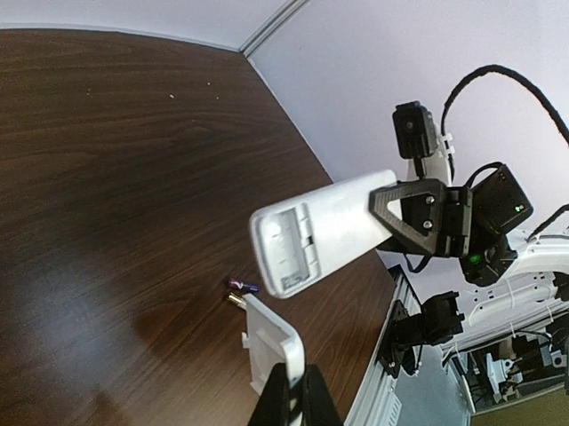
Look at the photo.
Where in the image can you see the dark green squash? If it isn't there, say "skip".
skip
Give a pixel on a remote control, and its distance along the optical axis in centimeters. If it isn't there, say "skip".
316,232, 18.0 centimeters
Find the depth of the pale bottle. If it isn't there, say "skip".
skip
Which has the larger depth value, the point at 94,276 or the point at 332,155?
The point at 332,155 is deeper.
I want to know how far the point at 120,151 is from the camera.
The camera is 29.9 centimeters from the point at 120,151.
